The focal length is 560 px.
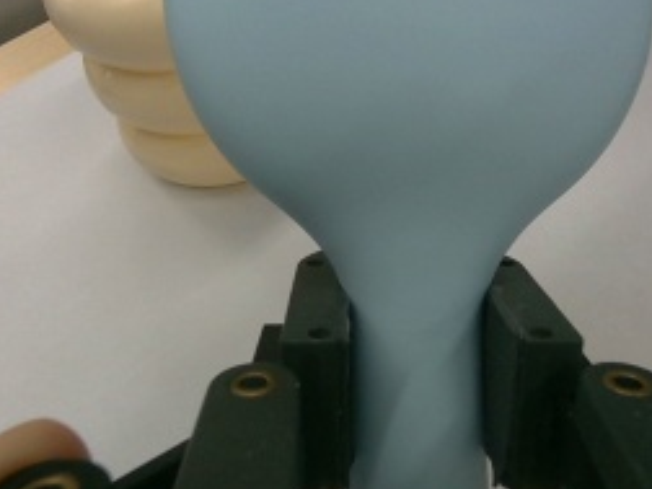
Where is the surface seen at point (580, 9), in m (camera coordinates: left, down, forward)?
(-0.029, -0.027, 0.062)

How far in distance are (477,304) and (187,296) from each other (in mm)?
179

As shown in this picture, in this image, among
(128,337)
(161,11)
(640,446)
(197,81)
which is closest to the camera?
(640,446)

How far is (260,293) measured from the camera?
0.24 meters

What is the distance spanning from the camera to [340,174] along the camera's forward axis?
7.5 cm

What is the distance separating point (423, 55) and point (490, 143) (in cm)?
1.3

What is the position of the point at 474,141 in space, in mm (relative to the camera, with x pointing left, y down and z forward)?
(-18, -13, 68)

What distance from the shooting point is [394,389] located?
0.09 metres

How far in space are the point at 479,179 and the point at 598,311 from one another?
16.5 cm

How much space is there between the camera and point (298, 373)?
7.6 cm

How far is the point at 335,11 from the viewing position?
6.5 centimetres

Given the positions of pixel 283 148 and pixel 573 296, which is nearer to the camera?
pixel 283 148

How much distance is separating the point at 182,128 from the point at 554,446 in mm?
208

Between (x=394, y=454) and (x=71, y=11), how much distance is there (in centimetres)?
20.5

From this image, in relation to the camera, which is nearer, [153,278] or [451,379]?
[451,379]

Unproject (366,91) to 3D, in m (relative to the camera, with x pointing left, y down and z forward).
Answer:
(-0.005, -0.018, 0.068)

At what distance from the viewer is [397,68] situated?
6.5 centimetres

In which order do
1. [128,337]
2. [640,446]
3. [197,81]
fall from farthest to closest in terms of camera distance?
[128,337] → [197,81] → [640,446]

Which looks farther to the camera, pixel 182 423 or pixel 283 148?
pixel 182 423

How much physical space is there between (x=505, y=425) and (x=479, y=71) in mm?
47

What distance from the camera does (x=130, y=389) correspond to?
0.22 m

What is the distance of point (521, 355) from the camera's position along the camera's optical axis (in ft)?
0.24

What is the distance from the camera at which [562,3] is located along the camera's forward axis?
0.06 m
